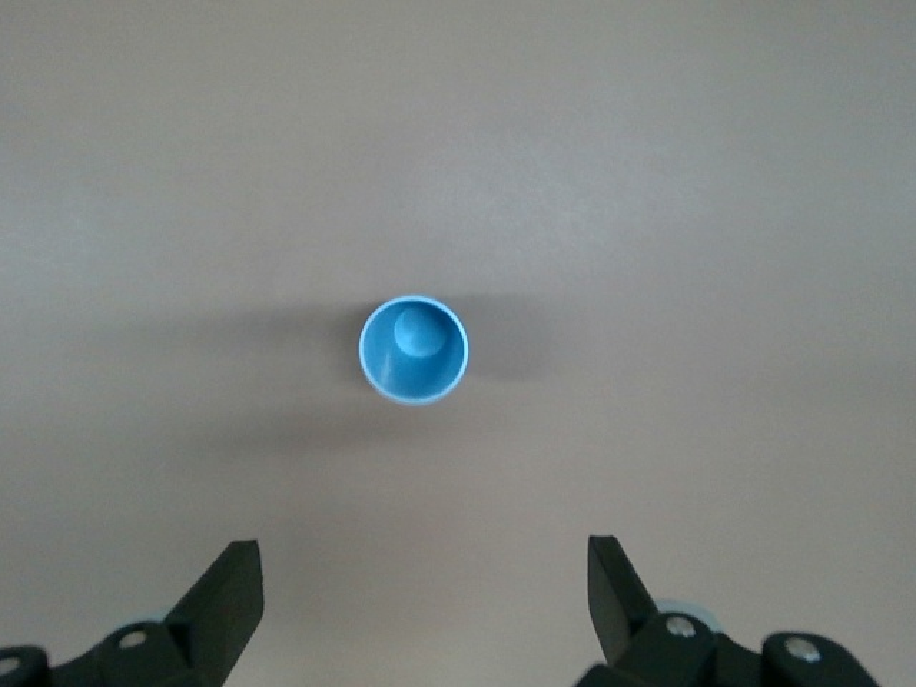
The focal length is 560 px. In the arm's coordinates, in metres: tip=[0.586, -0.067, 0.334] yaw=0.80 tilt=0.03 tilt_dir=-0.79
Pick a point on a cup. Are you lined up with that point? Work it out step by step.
Cup: pixel (415, 349)
Spot straight below the gripper: (445, 368)
Offset right in the picture: about -0.026 m
Offset up in the picture: about 0.010 m
Picture right, in the arm's axes = (cos(yaw), sin(yaw)) = (cos(0.80), sin(0.80)) = (0.697, 0.717)
Picture up, in the arm's axes = (-sin(yaw), cos(yaw)) = (-0.717, 0.697)
Move = offset right * picture right + offset up * picture up = -0.026 * (0.697, 0.717) + 0.010 * (-0.717, 0.697) = (-0.025, -0.012) m
Target = tip + move = (0.586, -0.067) + (-0.025, -0.012) = (0.561, -0.079) m
Length of the move = sqrt((-0.025)^2 + (-0.012)^2) = 0.028 m
Lined up (within 0.02 m)? 0.028 >= 0.02, so no
